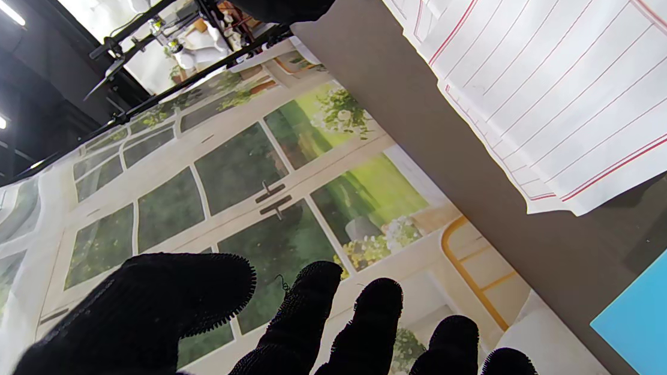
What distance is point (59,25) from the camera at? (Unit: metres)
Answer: 3.546 m
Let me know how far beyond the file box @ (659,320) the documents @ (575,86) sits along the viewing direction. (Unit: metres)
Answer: 0.031 m
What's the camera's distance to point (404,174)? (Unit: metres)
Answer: 0.629 m
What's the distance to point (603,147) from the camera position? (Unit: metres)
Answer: 0.221 m
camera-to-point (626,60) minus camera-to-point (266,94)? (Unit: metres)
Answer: -0.733 m
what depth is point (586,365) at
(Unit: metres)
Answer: 0.417 m
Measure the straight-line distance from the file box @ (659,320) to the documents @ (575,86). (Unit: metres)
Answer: 0.146 m
